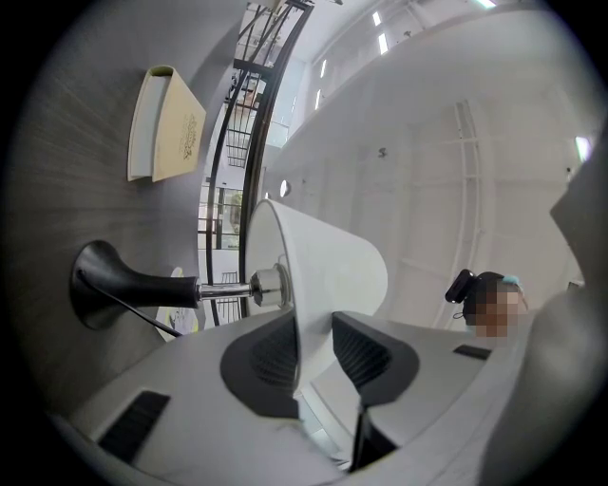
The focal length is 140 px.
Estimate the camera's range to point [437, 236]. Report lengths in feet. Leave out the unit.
5.6
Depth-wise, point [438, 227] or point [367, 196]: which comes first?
point [438, 227]
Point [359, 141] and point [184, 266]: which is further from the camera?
point [359, 141]
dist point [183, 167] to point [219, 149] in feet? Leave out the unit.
1.9
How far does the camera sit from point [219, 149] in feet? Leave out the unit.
2.0
